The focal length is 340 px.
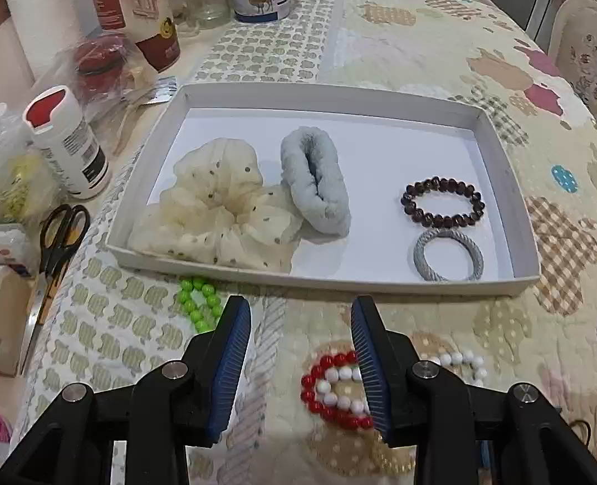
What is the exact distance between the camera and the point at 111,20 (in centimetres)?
32.2

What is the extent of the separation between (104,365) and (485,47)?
2.259 ft

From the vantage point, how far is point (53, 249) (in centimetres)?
25.8

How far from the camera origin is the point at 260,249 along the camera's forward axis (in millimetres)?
235

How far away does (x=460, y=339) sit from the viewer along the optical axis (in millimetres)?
229

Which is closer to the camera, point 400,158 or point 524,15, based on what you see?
point 400,158

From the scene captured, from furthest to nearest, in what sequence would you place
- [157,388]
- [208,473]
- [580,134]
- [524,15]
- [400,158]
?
1. [524,15]
2. [580,134]
3. [400,158]
4. [208,473]
5. [157,388]

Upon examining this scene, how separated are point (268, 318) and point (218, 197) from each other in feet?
0.32

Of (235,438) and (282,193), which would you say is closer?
(235,438)

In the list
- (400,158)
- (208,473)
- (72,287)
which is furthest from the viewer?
(400,158)

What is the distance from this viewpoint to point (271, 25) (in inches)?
18.50

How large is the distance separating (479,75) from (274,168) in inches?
14.07

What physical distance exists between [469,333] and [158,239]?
0.24 m

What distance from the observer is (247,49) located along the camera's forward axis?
43.5 cm

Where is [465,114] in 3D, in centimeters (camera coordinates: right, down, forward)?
(18.5, -13.9, 32.8)

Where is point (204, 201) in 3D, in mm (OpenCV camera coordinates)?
(-71, -30, 252)

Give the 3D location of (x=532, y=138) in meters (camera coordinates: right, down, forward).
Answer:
(0.296, -0.126, 0.345)

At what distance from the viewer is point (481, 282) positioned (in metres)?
0.22

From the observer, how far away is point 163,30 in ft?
1.23

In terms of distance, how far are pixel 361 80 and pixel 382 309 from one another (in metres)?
0.29

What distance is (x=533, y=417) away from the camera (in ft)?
0.18

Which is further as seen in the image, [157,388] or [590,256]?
[590,256]

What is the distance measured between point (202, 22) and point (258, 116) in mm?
295
